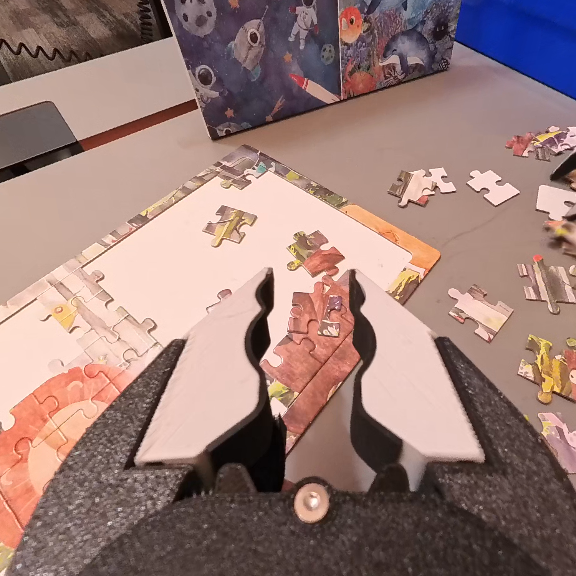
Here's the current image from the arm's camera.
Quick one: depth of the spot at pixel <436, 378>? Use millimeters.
75 mm
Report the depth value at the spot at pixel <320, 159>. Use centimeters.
29.8 cm
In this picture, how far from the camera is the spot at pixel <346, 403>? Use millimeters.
178 mm
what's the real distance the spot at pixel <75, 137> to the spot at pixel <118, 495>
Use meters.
0.384 m
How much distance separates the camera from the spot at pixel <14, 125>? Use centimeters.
35.8 cm
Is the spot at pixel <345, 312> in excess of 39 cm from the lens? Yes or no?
No
